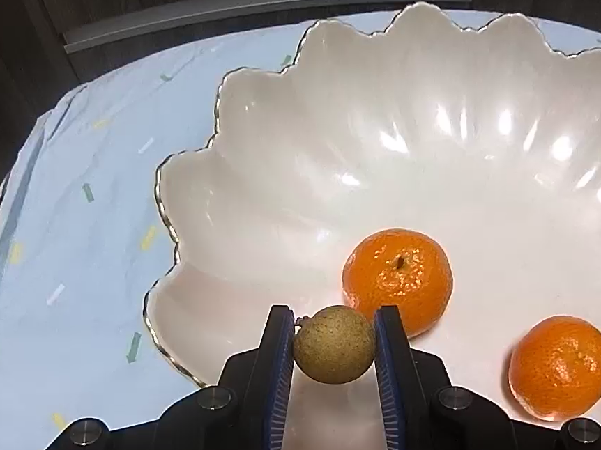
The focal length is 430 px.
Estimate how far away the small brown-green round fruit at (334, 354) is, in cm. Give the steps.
Real size: about 2.1 cm
Edges: (334, 306), (334, 384)
Size in pixels = 384 - 306 = 78 px
Depth = focal length * real size / size in pixels = 430 * 2.1 / 78 = 11.6 cm
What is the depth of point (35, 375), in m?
0.172
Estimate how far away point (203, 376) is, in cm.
12.9
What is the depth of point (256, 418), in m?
0.071
